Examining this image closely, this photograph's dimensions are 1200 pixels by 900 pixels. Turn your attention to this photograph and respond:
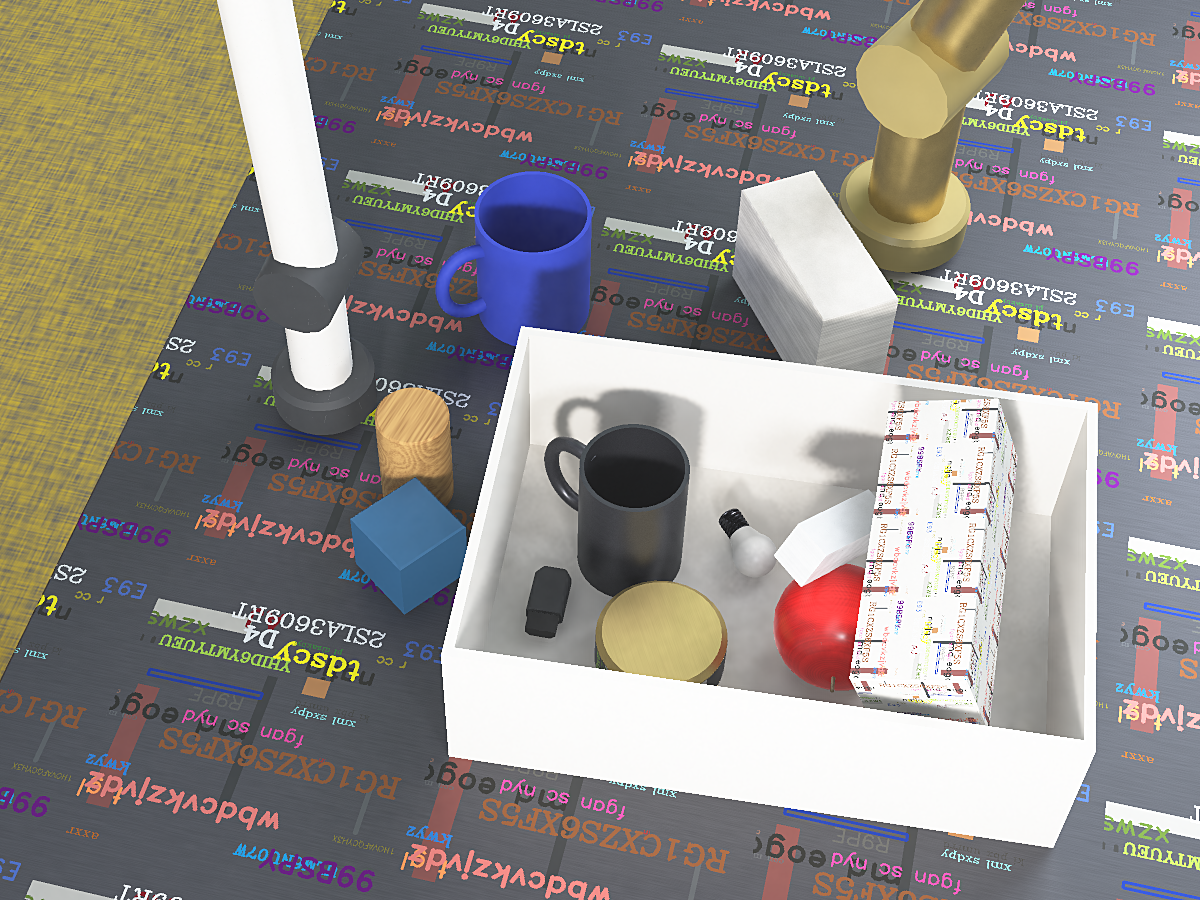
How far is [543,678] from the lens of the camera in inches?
45.98

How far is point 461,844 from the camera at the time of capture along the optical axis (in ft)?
4.013

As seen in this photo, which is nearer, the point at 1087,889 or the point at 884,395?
the point at 1087,889

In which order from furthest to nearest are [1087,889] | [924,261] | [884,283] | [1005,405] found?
[924,261], [884,283], [1005,405], [1087,889]

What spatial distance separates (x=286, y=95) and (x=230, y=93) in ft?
6.152

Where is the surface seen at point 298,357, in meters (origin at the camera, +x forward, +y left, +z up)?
(1.374, 0.208, 0.064)

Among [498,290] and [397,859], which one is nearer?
[397,859]

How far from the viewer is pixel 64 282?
2756 mm

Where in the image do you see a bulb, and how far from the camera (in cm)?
(748, 545), 132.7 cm

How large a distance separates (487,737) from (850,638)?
233mm

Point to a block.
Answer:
[811, 277]

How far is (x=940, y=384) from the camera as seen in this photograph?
51.22 inches

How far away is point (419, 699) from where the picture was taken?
128.5cm

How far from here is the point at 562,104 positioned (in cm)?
163.3

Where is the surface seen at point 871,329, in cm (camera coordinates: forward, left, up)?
(140.0, -19.1, 8.5)

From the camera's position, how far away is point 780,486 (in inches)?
54.86

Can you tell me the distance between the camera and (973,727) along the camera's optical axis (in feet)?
3.753

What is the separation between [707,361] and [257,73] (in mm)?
347

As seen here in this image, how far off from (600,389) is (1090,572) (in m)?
0.349
